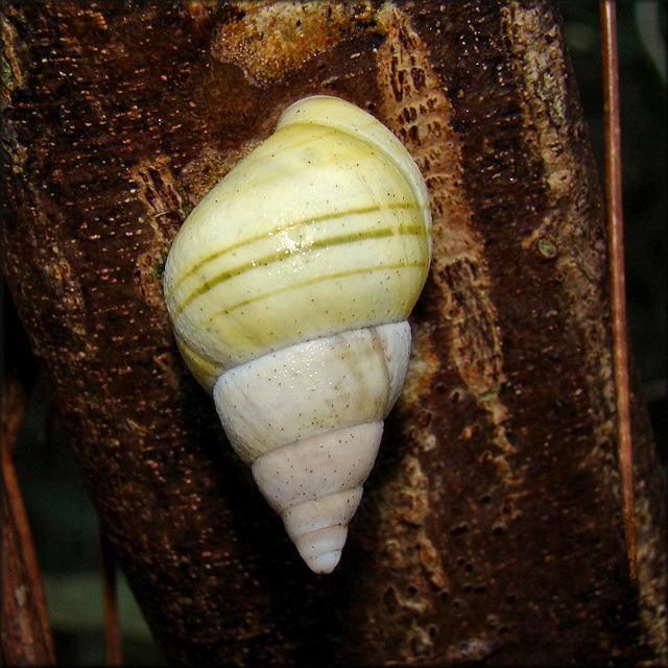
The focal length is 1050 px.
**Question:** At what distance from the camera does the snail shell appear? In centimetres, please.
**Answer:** 10.9

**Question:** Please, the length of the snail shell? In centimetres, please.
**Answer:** 4.9

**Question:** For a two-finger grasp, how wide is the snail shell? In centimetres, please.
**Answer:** 2.5

